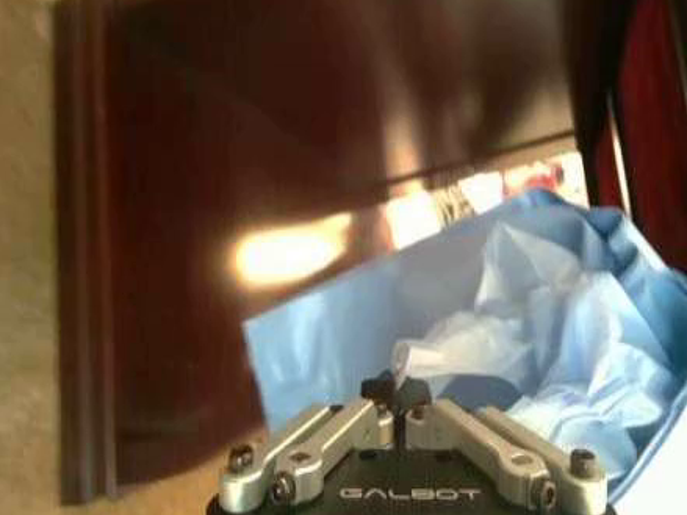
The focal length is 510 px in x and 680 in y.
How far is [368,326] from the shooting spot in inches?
18.23

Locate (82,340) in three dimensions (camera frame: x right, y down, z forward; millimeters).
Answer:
(-284, 67, 571)

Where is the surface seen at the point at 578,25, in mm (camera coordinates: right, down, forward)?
(362, -268, 753)

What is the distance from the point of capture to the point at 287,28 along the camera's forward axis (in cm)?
67.4

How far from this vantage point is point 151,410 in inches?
23.99

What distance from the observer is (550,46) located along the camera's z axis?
0.80 metres

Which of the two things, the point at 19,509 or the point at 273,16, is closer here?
the point at 19,509

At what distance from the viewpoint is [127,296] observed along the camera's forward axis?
1.934ft

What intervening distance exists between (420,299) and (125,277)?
344mm

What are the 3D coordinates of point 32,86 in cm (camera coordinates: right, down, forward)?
(-35.5, -14.7, 58.8)

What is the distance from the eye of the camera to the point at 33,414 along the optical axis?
55.2 centimetres

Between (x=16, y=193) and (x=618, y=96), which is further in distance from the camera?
(x=618, y=96)

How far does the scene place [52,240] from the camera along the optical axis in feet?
1.94

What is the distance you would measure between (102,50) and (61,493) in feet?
1.22

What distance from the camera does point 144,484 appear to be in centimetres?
59.0

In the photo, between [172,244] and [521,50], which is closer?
[172,244]

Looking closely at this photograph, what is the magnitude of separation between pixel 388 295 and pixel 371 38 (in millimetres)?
371

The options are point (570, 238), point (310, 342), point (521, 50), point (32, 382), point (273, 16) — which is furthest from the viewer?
point (521, 50)

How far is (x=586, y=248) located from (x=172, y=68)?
0.56m

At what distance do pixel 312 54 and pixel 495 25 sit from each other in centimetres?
27.0

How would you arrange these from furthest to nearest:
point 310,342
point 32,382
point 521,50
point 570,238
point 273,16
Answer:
point 521,50 > point 273,16 > point 32,382 > point 310,342 > point 570,238

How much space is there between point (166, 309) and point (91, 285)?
0.10m

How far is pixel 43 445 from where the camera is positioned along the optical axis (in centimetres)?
55.8
